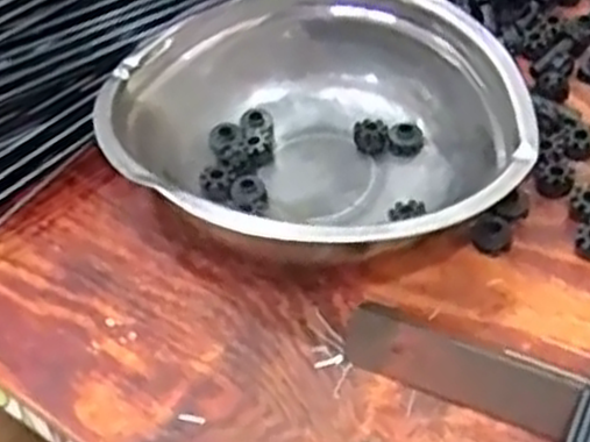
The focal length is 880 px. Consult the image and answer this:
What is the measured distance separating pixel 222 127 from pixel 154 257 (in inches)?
3.42

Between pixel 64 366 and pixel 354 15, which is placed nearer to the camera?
pixel 64 366

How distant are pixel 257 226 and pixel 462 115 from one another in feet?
0.494

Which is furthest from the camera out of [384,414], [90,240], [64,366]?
[90,240]

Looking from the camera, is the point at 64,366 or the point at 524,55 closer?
the point at 64,366

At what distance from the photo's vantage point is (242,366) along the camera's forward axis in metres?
0.412

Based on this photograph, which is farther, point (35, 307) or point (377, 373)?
point (35, 307)

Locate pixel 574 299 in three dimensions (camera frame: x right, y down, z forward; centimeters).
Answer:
(13.2, 3.7, 41.5)

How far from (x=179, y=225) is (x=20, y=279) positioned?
0.284 feet

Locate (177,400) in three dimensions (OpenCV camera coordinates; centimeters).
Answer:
(-5.3, 8.2, 40.5)

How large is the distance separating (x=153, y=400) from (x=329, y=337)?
86mm

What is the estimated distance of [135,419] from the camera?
15.92 inches

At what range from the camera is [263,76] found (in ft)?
1.685

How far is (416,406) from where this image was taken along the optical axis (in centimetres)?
38.9

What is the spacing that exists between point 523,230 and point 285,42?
0.175m

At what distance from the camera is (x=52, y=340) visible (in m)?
0.440

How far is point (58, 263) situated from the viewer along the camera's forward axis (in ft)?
1.544

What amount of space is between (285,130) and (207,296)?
11.9 cm

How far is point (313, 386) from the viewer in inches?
15.81

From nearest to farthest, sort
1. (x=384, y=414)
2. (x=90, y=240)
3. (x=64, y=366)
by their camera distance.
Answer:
(x=384, y=414) < (x=64, y=366) < (x=90, y=240)

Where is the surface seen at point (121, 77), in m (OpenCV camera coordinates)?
(-0.095, -0.078, 0.483)

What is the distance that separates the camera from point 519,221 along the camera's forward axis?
0.446m

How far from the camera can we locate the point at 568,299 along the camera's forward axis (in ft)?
1.363
